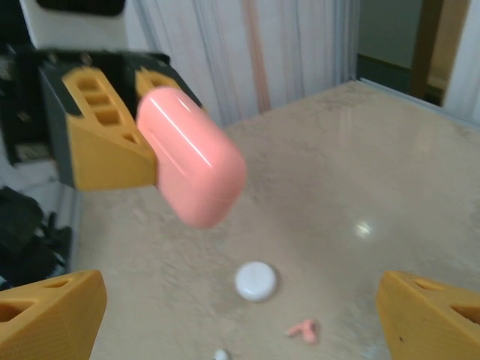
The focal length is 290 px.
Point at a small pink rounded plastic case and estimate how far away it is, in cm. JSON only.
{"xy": [202, 168], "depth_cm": 10.6}
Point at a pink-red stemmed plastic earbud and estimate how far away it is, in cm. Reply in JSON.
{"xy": [307, 326], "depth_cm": 30.9}
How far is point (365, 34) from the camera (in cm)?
286.0
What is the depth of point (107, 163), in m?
0.121
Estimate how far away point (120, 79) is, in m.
0.172
